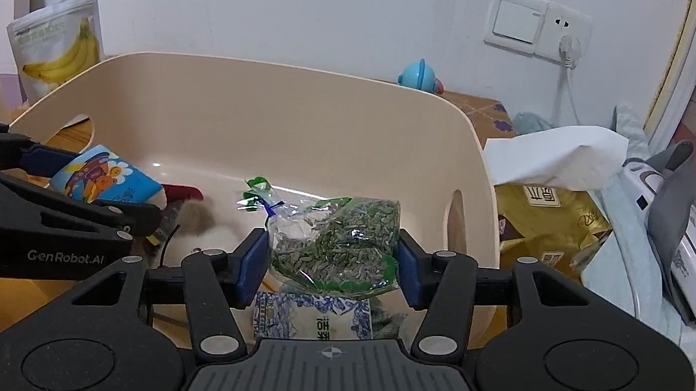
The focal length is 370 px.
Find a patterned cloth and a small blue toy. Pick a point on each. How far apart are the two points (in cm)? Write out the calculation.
Patterned cloth: at (483, 106), depth ≈ 51.7 cm
Small blue toy: at (416, 76), depth ≈ 44.1 cm
Difference across the image ≈ 12.4 cm
Depth difference = 51.7 − 44.1 = 7.6 cm
Total distance = √(difference across the image² + depth difference²) = √(12.4² + 7.6²) = 14.5 cm
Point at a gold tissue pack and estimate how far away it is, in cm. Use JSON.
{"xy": [548, 220], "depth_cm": 23.7}
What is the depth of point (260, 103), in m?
0.292
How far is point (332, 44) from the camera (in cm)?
53.2
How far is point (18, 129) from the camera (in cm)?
18.7
